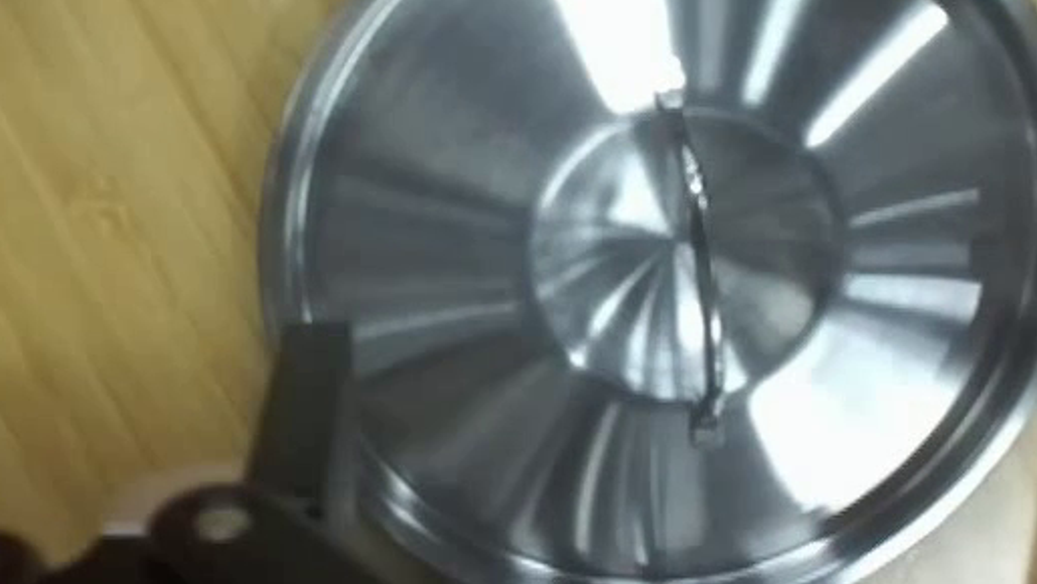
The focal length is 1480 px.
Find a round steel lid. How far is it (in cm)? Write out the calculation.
Location: (490, 232)
Edge pixels: (318, 54), (1035, 397)
Apparent size = sqrt((1035 - 318)^2 + (397 - 54)^2) = 795 px
True size ≈ 12.0 cm
Distance = focal length * true size / apparent size = 1480 * 12.0 / 795 = 22.3 cm
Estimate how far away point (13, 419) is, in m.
0.22
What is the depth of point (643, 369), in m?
0.22
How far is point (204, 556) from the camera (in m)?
0.11
